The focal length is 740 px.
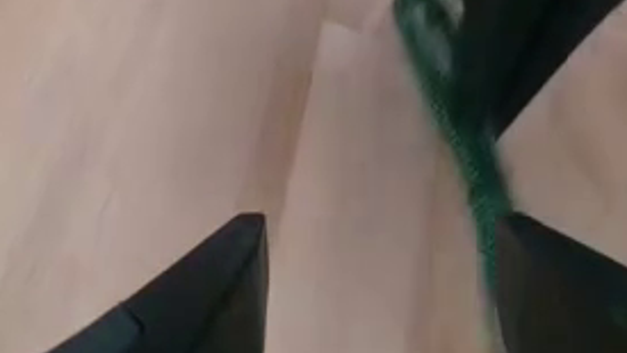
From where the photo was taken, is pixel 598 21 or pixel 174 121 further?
pixel 174 121

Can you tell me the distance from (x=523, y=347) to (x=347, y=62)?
0.19 meters

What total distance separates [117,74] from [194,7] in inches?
1.59

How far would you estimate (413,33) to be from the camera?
276 millimetres

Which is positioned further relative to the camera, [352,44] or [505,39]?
[352,44]

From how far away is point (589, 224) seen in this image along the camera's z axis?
0.27 metres

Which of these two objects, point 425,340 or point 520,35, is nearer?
point 520,35

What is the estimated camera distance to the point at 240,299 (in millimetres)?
83

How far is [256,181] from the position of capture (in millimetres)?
245

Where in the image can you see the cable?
[463, 151]

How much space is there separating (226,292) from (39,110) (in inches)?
7.07

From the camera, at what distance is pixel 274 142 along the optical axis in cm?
25.3

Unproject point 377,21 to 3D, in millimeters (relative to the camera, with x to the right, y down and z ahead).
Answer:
(25, -61, 287)

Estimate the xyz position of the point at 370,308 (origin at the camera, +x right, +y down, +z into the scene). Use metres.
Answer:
(0.018, 0.041, 0.237)

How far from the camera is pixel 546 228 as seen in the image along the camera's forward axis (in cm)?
10.0

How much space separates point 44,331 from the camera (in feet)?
0.69

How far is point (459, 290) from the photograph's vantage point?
24.7 centimetres

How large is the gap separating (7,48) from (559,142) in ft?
0.67
